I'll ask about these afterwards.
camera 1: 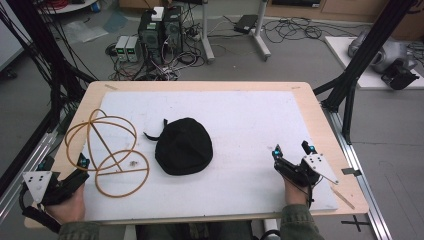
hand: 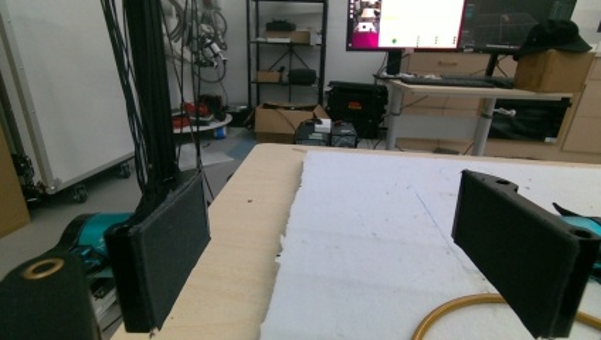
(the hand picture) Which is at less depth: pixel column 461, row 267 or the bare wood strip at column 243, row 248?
pixel column 461, row 267
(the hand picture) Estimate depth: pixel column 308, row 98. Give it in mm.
3336 mm
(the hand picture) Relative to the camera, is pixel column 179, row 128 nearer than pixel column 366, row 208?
no
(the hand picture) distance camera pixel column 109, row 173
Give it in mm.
2093 mm
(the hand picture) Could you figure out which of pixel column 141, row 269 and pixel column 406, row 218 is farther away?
pixel column 406, row 218
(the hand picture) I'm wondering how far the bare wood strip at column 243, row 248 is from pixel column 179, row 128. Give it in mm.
2541 mm
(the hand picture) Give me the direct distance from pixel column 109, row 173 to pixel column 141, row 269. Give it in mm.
2394 mm
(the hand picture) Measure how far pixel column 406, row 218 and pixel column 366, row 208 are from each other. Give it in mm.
40 mm
